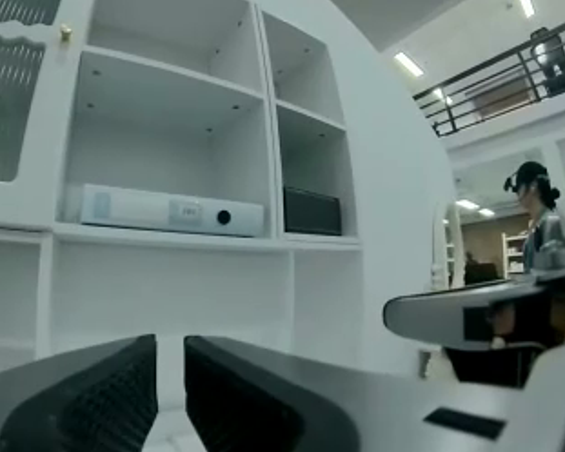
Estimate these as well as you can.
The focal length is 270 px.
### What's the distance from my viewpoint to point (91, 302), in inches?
The depth of point (91, 302) is 19.7 in.

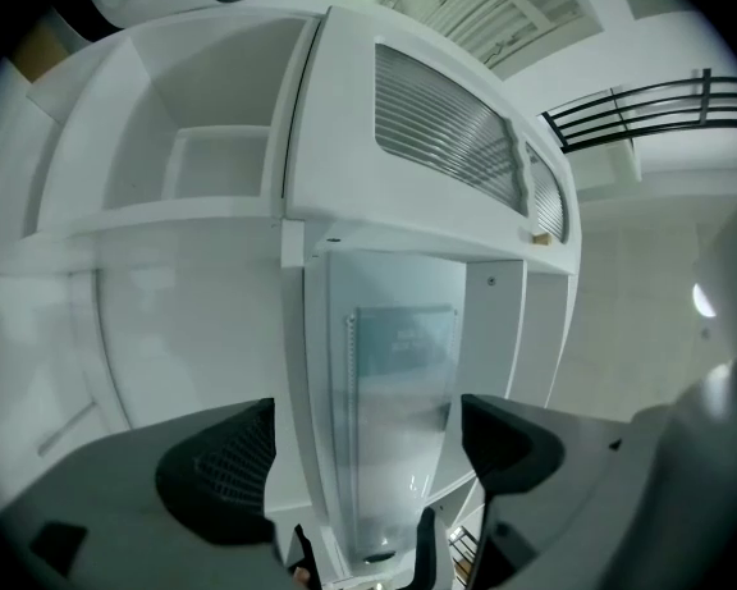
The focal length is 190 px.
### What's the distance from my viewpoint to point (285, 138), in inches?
The depth of point (285, 138) is 4.5 in.

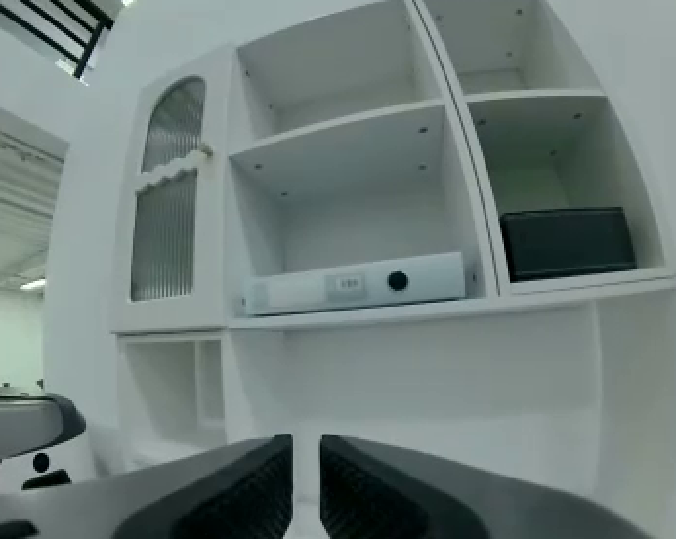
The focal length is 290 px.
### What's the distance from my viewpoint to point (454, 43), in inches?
The depth of point (454, 43) is 24.2 in.

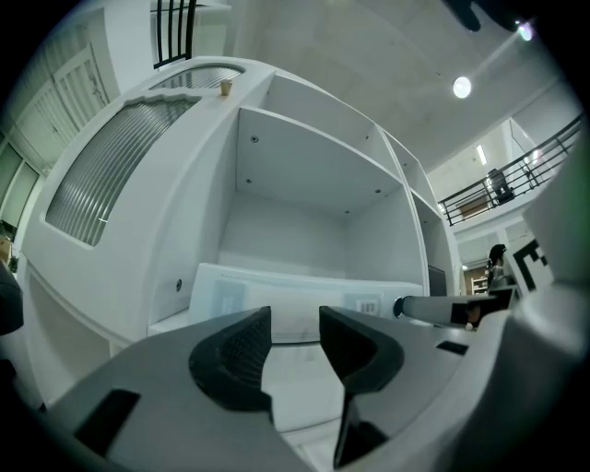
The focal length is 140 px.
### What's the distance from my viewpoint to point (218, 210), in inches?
The depth of point (218, 210) is 10.0 in.

